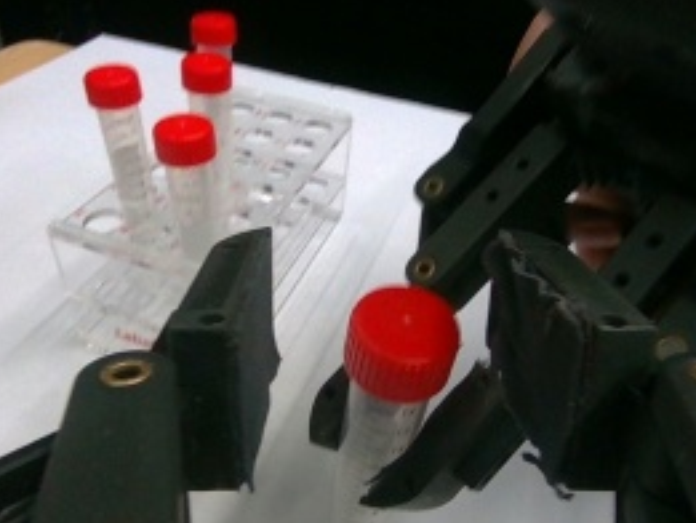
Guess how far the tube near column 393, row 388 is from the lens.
4.2in
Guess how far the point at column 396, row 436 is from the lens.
4.6in
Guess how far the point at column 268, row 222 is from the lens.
10.0in
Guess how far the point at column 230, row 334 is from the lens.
2.9in
